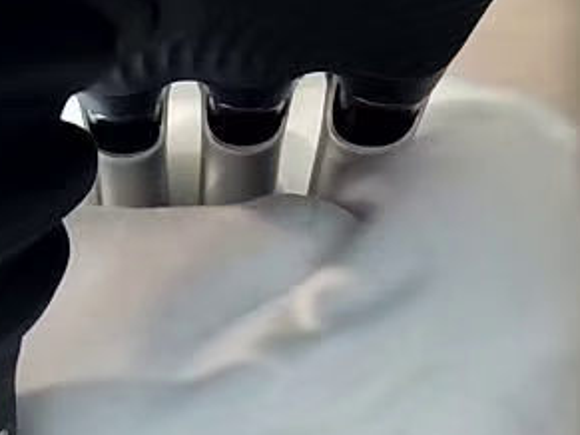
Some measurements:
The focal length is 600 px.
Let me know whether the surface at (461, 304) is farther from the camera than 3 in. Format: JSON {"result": true}
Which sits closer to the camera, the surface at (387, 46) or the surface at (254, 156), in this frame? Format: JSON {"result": "surface at (387, 46)"}
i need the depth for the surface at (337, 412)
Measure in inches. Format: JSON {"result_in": 5.0}
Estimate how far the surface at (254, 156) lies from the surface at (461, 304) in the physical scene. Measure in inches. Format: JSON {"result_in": 2.3}
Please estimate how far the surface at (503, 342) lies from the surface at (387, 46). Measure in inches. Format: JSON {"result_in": 3.3}
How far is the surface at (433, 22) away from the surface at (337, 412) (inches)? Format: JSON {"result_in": 3.0}
